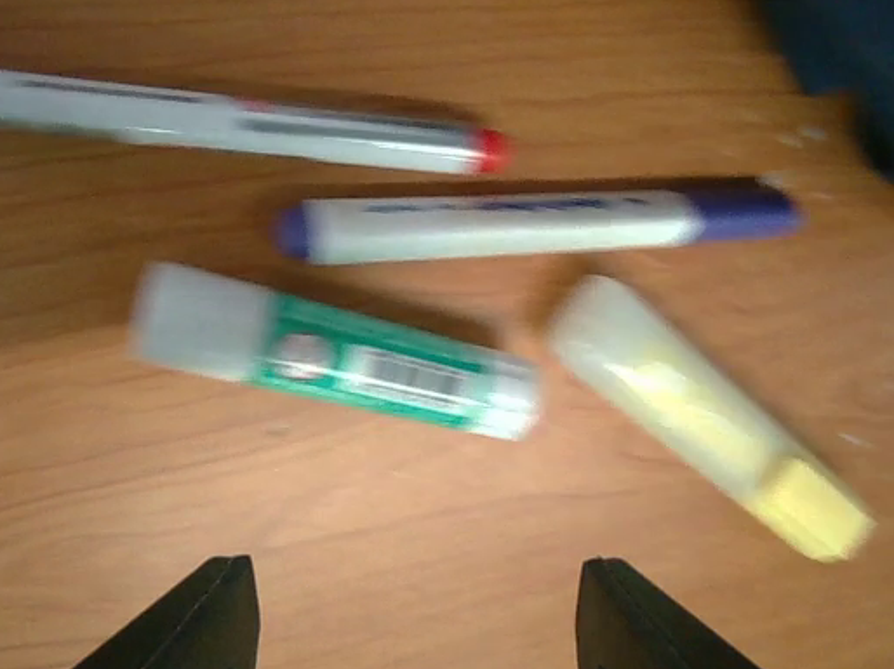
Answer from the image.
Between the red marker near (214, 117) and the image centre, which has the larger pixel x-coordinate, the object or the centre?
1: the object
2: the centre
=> 2
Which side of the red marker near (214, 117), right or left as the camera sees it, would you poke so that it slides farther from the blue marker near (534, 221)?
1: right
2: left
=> 1
